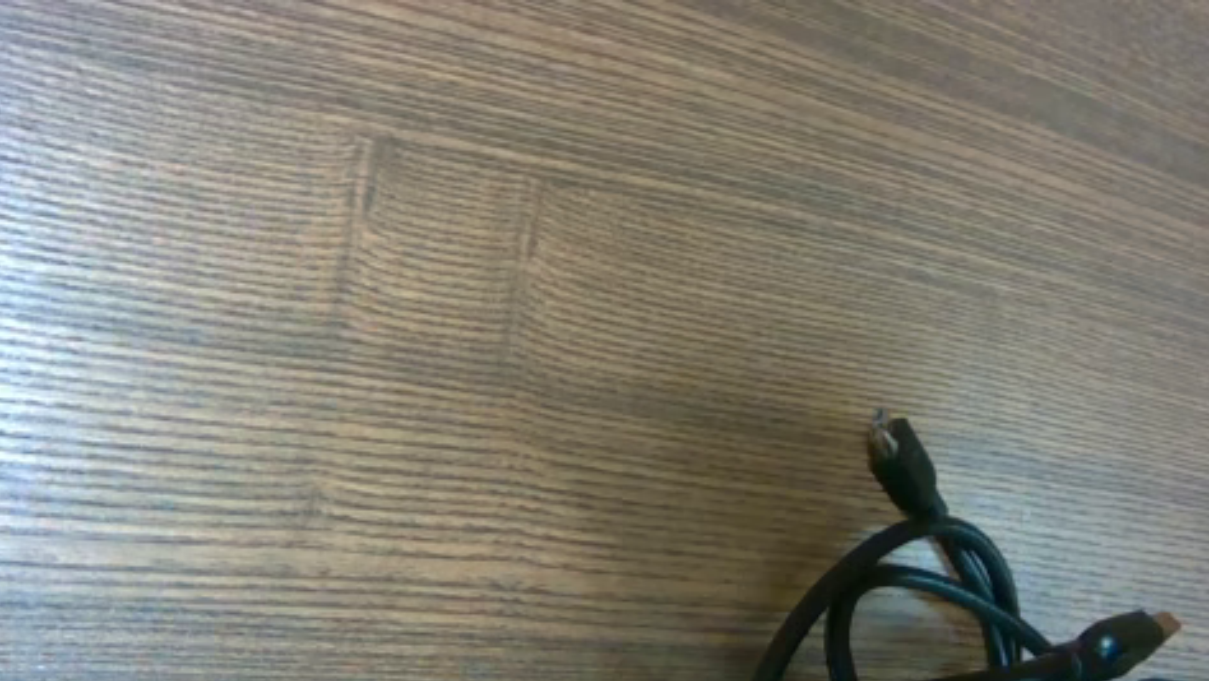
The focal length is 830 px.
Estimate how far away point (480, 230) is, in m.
0.18
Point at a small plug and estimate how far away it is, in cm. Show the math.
Pixel: (896, 457)
Edges: (875, 415), (925, 515)
Size in the image = sqrt((925 - 875)**2 + (515 - 415)**2) = 112 px
Real size ~ 3.0 cm
Depth = focal length * real size / size in the image = 830 * 3.0 / 112 = 22.2 cm
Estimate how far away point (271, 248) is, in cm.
16.8
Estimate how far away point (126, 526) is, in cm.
15.9
